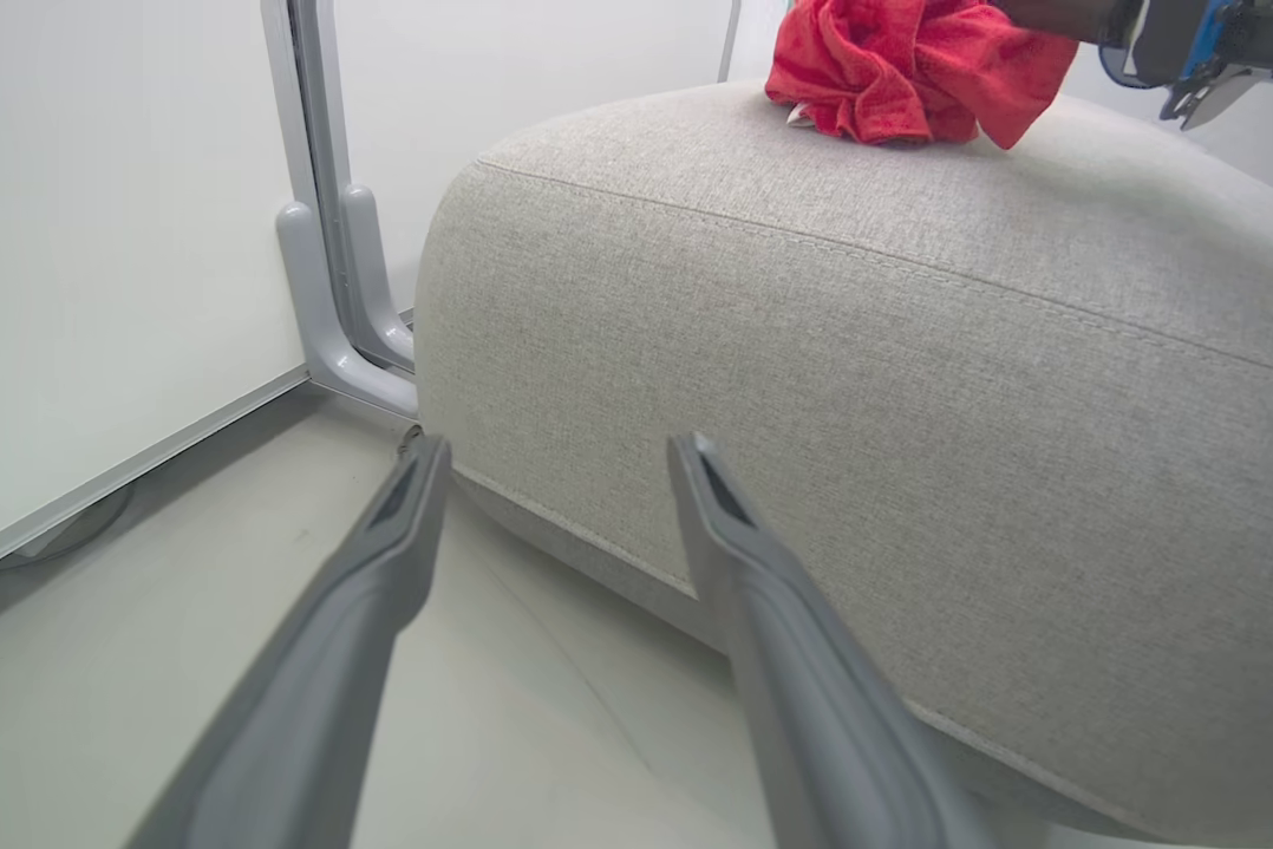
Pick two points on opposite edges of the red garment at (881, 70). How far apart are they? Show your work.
Physical size ≈ 15.3 cm
Edge pixels: (771, 67), (1065, 77)
Size in pixels = √((1065 - 771)² + (77 - 67)²) = 294 px
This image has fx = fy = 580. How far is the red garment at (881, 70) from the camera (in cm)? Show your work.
Distance from the camera = focal length × physical size / size in pixels = 580 × 15.3 / 294 = 30.2 cm
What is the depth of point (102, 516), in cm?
51.1
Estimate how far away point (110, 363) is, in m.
0.436
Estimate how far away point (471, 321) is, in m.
0.363
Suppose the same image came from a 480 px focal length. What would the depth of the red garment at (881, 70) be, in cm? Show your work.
Distance from the camera = focal length × physical size / size in pixels = 480 × 15.3 / 294 = 25.0 cm
